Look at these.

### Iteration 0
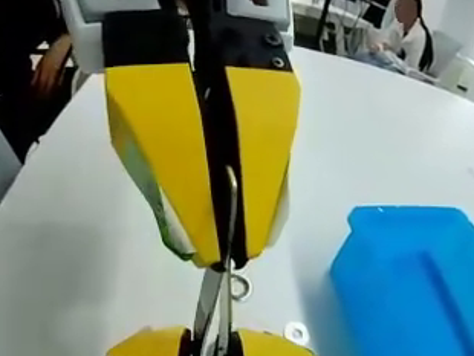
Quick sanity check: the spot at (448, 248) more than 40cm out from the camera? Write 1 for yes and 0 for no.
0
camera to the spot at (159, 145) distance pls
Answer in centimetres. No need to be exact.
7cm

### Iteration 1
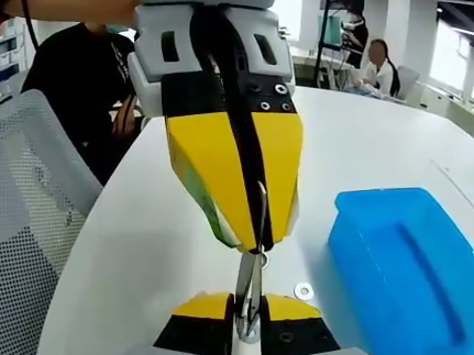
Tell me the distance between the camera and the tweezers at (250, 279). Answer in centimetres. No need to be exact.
9cm
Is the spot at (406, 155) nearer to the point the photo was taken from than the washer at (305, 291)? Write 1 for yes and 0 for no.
0
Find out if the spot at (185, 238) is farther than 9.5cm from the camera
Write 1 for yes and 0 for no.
1
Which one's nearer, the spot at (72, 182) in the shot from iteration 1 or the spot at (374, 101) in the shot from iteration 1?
The spot at (72, 182) in the shot from iteration 1
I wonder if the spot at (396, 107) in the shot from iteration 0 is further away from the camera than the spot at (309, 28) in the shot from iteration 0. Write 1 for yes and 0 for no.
0

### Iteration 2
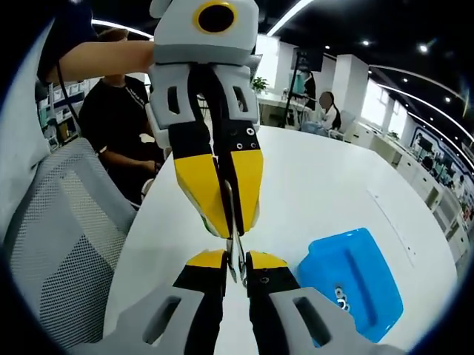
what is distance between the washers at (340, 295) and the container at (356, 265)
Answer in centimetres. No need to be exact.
7cm
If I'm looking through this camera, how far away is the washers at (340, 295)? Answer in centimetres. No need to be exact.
13cm
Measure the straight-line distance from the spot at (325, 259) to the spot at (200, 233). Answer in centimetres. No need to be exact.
19cm
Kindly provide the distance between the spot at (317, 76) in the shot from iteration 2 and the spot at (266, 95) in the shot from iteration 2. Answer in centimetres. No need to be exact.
229cm
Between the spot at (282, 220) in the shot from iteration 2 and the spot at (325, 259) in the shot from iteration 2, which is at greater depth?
The spot at (282, 220) in the shot from iteration 2

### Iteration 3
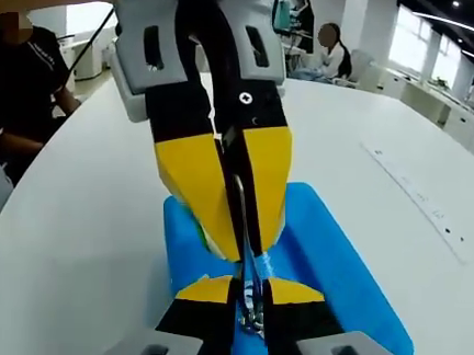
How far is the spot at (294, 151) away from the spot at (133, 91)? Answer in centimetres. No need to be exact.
30cm
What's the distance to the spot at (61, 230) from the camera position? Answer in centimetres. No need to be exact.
18cm
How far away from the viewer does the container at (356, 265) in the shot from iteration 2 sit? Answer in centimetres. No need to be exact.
17cm
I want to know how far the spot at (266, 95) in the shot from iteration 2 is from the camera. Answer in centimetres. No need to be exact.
244cm
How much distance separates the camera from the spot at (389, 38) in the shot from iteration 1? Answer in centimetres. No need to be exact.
292cm
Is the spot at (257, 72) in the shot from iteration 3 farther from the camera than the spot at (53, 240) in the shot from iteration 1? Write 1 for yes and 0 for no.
0
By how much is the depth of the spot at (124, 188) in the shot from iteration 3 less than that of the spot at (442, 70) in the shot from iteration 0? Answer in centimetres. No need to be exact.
172cm
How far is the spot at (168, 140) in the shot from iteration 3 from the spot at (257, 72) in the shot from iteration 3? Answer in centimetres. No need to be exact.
5cm
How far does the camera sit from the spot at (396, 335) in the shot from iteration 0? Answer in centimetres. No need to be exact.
14cm
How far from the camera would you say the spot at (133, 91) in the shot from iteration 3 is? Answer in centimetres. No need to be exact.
8cm
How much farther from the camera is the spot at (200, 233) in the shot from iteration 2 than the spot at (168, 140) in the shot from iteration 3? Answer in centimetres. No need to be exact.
14cm
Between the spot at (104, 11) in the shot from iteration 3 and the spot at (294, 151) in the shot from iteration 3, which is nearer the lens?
The spot at (294, 151) in the shot from iteration 3
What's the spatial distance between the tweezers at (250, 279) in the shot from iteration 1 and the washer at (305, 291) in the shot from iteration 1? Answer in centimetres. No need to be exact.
10cm
